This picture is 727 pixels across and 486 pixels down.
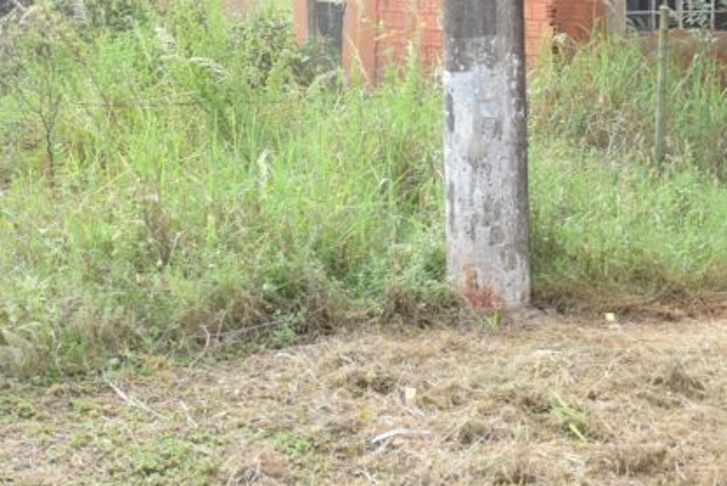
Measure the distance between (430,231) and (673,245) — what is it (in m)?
1.28

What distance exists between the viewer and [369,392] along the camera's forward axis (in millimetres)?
4777

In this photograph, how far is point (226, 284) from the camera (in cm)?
546

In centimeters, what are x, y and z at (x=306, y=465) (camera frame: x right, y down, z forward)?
(-17, 69, 420)

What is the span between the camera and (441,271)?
19.1ft

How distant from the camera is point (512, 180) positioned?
5.63 m

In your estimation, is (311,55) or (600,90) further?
(311,55)

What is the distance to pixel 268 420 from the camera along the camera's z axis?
14.9 feet

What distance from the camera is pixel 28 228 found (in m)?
5.89

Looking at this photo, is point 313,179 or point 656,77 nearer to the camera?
point 313,179

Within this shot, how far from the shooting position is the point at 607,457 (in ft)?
13.5

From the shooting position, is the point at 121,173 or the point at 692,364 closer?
the point at 692,364

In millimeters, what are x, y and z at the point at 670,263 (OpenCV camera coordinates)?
(1475, 99, 6254)

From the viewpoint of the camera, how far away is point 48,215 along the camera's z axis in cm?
606

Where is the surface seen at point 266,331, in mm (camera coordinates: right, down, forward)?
(-386, 353, 5443)

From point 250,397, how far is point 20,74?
4709 mm

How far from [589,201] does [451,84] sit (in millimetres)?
1309

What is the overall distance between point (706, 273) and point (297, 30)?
8674 mm

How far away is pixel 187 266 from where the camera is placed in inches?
222

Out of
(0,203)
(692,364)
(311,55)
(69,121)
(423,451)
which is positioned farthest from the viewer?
(311,55)

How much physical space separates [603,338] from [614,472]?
1383 millimetres

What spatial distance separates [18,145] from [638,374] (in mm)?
4122

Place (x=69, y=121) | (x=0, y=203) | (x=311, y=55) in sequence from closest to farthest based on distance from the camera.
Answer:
(x=0, y=203), (x=69, y=121), (x=311, y=55)
